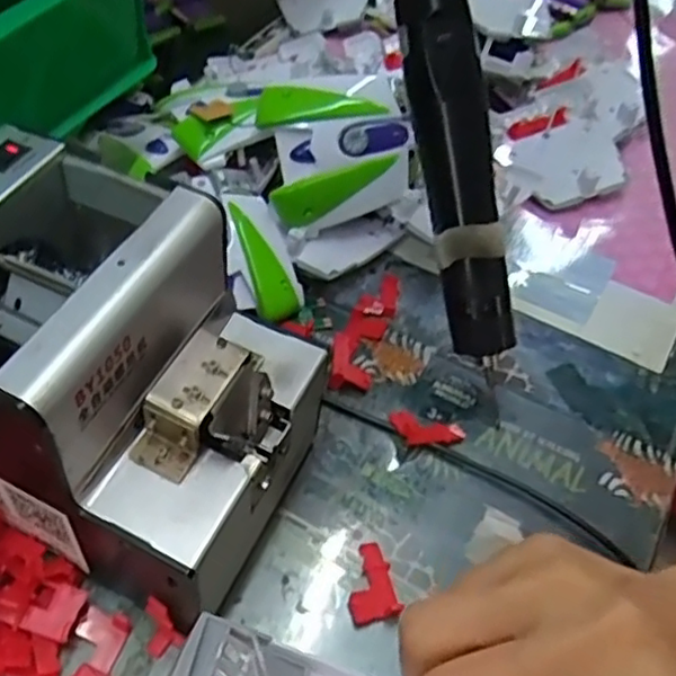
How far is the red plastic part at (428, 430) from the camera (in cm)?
39.8
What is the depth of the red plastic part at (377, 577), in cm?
34.1
